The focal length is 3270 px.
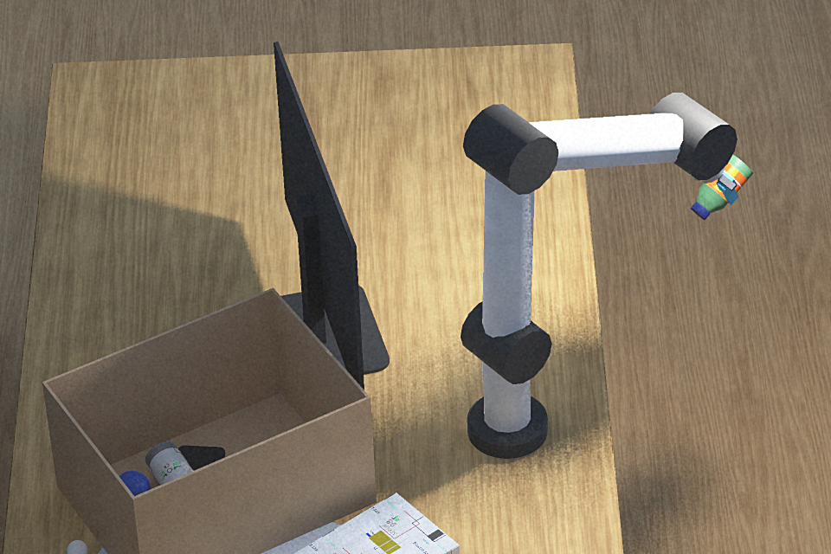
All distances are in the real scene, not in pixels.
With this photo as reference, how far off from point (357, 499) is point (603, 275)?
59.73 inches

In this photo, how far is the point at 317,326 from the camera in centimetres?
527.1

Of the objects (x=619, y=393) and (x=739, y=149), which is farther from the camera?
(x=739, y=149)

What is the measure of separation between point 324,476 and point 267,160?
0.910 metres

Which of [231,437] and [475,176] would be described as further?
[475,176]

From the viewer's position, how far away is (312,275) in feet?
17.060

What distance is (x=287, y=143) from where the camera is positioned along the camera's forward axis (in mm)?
5313

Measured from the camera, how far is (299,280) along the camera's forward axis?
5434 mm

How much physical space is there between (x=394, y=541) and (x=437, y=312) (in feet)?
1.829

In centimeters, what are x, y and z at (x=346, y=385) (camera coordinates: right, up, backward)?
(-10.4, -16.4, -494.4)

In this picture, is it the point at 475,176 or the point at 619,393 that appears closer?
the point at 475,176

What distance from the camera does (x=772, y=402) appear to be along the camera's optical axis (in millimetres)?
6116

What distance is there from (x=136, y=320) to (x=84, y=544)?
1.773 feet

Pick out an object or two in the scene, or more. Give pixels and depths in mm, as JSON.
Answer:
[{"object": "monitor", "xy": [324, 244], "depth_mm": 5129}]

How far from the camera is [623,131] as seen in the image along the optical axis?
15.855ft

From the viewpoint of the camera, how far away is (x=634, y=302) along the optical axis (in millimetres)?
6345

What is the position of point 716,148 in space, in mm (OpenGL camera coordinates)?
(451, 193, -4894)

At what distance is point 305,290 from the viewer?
5.244 meters
